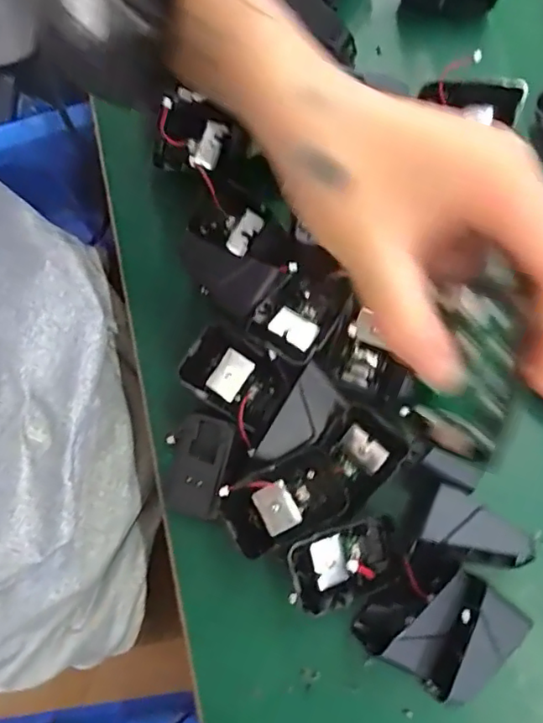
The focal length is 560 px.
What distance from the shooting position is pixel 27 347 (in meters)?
0.385

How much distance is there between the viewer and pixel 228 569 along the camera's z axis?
1.148 ft

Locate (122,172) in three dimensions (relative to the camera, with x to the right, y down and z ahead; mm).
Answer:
(-105, -133, 423)

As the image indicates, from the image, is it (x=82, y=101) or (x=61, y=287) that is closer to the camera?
(x=61, y=287)

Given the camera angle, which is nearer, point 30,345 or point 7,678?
point 30,345

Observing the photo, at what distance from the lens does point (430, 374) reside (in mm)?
205

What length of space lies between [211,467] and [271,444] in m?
0.039

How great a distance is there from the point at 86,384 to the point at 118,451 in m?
0.063

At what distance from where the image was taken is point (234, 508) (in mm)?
317

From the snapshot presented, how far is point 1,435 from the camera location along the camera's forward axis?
0.353m

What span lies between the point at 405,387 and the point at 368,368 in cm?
4.8

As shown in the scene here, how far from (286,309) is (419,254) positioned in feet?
0.600

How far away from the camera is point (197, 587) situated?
359 mm

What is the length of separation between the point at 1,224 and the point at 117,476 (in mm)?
183

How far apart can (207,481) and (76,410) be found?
4.15 inches

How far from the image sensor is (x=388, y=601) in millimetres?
323

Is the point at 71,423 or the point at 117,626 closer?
the point at 71,423

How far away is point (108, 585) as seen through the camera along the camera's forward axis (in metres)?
0.424

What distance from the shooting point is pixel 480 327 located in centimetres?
19.3

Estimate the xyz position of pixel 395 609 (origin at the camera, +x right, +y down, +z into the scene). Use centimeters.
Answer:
(7.4, 14.8, 32.0)

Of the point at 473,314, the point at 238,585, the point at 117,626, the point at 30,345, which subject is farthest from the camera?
the point at 117,626

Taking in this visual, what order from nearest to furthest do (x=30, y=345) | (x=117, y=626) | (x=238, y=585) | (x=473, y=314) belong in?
(x=473, y=314)
(x=238, y=585)
(x=30, y=345)
(x=117, y=626)

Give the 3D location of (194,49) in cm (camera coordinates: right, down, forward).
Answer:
(-3.1, -12.6, 24.5)
